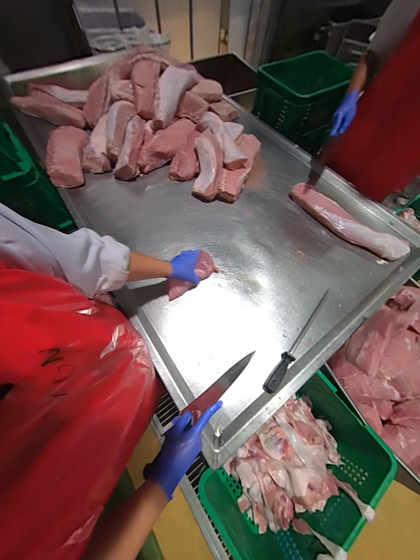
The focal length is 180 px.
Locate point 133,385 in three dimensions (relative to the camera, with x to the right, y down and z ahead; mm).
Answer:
(-139, 191, 337)

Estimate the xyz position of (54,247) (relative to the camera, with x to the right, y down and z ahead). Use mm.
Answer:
(-251, -52, 299)

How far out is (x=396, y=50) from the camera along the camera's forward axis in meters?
0.668

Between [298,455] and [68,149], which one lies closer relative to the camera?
[298,455]

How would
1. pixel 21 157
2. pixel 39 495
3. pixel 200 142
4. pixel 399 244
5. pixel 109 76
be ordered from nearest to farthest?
pixel 39 495
pixel 21 157
pixel 399 244
pixel 200 142
pixel 109 76

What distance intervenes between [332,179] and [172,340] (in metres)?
1.056

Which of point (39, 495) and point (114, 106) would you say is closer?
point (39, 495)

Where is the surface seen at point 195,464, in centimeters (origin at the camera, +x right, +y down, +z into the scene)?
(-8.8, 111.9, 112.4)

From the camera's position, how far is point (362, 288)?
2.245 feet

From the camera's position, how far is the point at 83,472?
19.0cm

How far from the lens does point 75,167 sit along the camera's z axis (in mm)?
834

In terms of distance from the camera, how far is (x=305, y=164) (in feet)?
3.160

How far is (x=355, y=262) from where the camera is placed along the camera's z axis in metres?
0.743

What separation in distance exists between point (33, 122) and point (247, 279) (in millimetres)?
1507

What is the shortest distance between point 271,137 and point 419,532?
2.561m

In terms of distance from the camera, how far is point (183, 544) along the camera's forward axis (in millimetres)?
915

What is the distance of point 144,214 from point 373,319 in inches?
36.50

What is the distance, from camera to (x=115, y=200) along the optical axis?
2.819 ft

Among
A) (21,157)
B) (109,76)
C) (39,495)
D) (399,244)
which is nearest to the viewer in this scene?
(39,495)

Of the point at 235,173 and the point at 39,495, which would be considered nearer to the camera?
the point at 39,495

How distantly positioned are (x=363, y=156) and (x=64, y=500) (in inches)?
53.88

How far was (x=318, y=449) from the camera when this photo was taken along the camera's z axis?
670 millimetres

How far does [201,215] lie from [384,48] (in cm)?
94.5
